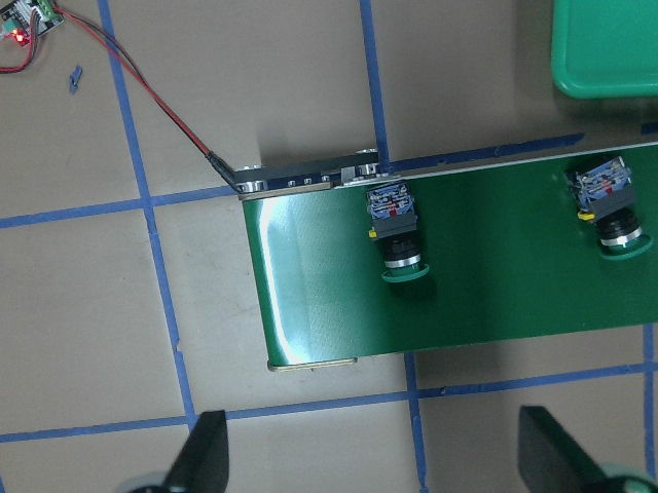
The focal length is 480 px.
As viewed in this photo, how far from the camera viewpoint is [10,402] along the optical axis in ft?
1.73

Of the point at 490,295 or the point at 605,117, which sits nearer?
the point at 490,295

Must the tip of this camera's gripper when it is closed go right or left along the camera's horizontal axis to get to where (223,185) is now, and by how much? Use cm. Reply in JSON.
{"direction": "left", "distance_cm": 11.9}

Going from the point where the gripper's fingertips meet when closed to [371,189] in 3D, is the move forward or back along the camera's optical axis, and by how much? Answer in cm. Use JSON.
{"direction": "forward", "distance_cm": 22.9}

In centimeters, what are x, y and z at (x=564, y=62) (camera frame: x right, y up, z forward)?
(20.1, 16.1, 41.0)

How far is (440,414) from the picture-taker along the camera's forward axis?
1.654ft

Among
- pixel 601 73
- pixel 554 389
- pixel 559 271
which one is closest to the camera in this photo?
pixel 559 271

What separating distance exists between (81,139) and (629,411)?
0.62m

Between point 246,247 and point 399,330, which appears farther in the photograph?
point 246,247

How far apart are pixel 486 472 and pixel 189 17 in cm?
55.1

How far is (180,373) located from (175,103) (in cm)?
27.8

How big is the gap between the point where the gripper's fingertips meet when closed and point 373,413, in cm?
36.8

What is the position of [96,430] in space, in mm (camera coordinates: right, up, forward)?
(-261, -203, 528)

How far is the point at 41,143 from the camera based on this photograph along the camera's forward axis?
1.540 feet

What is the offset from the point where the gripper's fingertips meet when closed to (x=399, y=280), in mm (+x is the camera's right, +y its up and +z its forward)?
(44, 30, 236)

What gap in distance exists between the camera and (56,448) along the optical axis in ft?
1.75

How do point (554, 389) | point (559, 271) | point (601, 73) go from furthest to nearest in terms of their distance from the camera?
point (554, 389)
point (601, 73)
point (559, 271)

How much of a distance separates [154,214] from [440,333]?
0.30 metres

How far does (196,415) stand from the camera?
0.52 metres

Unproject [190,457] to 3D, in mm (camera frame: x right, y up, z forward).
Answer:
(-35, -52, 118)

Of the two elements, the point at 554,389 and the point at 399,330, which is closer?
the point at 399,330

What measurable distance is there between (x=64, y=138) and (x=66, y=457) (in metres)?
0.35

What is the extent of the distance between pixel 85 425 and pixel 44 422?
0.05 m

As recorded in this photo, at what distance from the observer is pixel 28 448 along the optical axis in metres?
0.54

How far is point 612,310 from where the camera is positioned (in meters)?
0.40

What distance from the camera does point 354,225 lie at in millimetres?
398

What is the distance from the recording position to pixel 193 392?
1.682 feet
